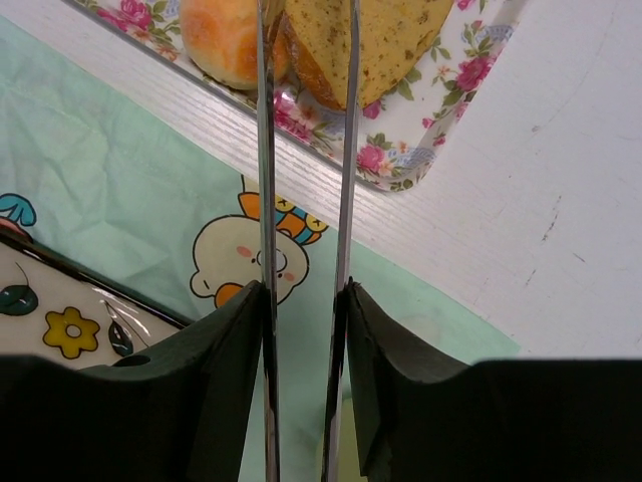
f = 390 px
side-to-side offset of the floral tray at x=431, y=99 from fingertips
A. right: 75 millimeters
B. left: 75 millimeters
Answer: A
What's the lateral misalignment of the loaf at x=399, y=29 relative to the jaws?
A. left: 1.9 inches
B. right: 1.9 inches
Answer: B
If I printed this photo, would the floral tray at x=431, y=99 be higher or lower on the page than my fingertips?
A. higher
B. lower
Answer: A
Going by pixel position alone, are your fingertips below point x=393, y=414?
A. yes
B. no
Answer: B
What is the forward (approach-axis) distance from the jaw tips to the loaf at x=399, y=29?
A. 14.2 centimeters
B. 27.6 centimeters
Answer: A
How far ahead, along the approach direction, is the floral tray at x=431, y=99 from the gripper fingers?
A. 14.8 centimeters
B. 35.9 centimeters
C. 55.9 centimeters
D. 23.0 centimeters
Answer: A
